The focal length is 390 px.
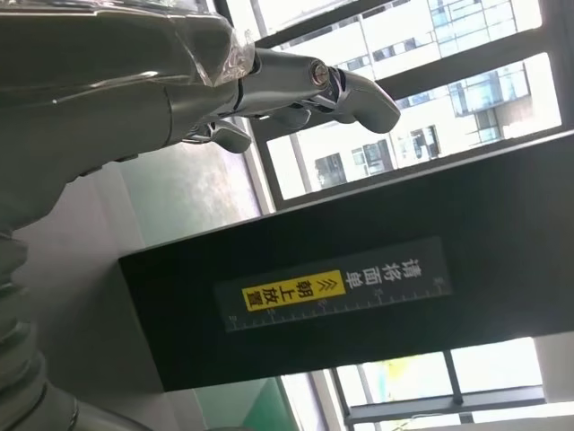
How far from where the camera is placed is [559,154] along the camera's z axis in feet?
0.867

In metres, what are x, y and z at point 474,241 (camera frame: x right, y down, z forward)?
(0.143, 0.020, 0.289)

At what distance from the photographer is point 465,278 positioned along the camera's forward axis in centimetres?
29.5

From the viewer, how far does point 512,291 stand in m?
0.287

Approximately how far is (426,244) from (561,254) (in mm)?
95

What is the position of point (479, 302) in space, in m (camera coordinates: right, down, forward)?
(0.150, 0.068, 0.295)

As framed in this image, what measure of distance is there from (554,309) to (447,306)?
0.076 m

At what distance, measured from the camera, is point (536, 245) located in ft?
0.910

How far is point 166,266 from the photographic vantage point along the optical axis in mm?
371

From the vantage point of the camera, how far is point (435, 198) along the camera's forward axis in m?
0.293

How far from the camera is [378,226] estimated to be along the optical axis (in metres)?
0.308

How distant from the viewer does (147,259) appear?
1.236ft

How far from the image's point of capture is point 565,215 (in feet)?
0.883

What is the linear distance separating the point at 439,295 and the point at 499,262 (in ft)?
0.167

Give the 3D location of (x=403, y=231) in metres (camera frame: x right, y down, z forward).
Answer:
(0.092, 0.012, 0.303)
